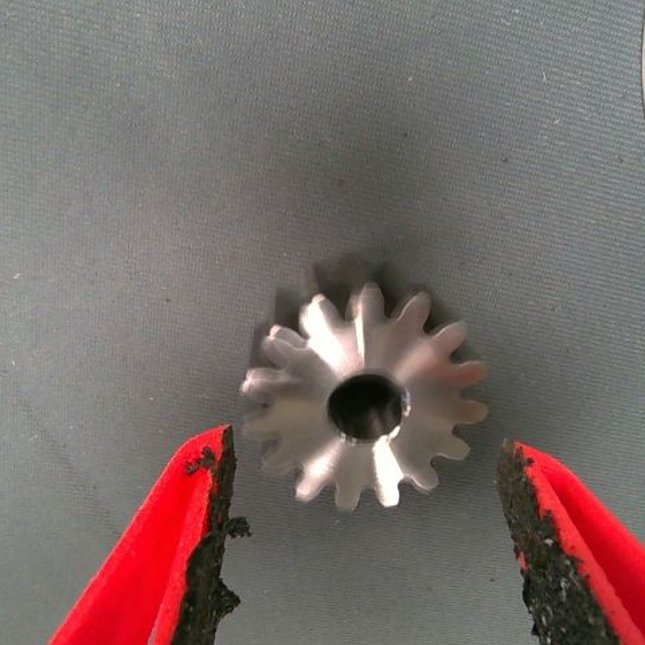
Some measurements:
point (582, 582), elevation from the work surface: 7.9 centimeters.
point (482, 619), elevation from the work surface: 0.0 centimeters.
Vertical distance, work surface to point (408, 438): 1.6 centimeters.
